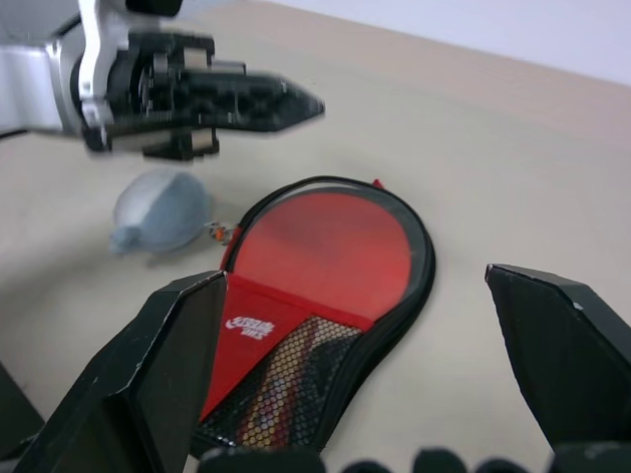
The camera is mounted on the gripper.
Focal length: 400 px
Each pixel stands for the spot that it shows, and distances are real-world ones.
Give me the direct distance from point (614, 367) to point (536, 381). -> About 0.02 metres apart.
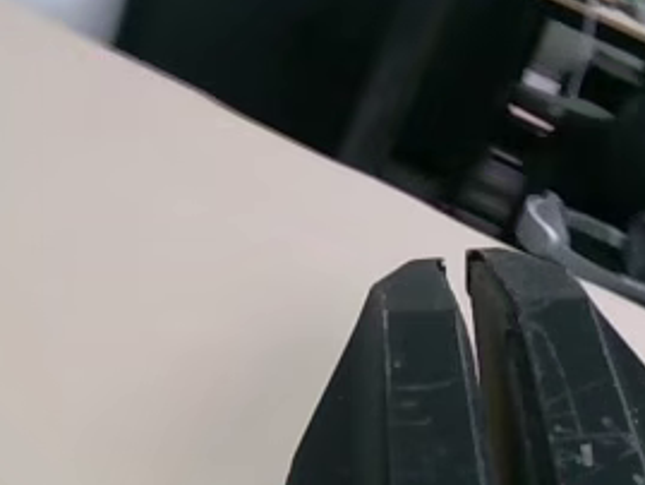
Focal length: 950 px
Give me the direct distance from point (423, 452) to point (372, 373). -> About 0.01 metres apart.
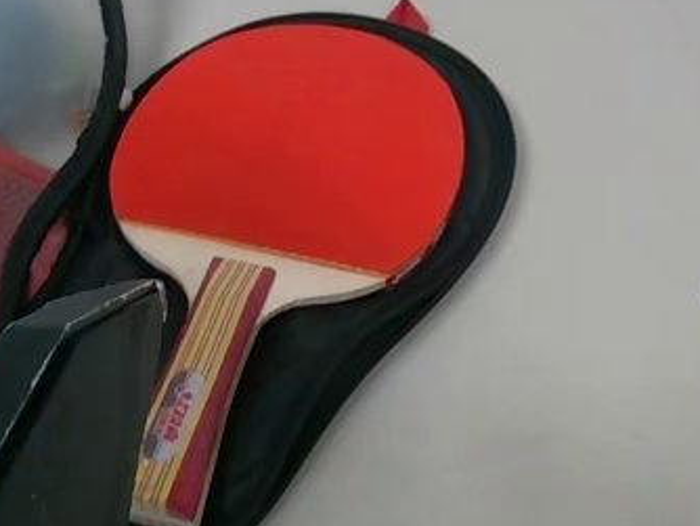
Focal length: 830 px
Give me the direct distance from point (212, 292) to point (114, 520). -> About 0.22 metres apart.
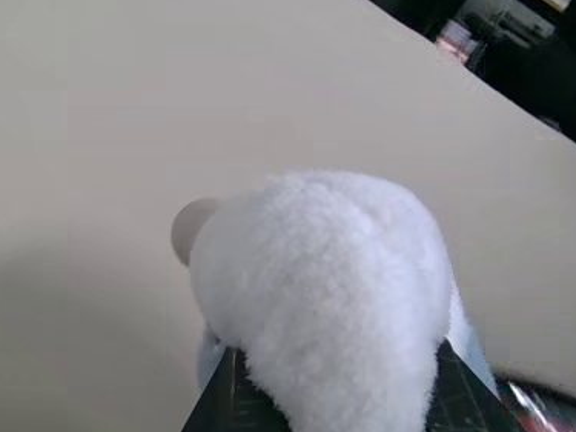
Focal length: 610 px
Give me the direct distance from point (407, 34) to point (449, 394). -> About 0.56 metres apart.
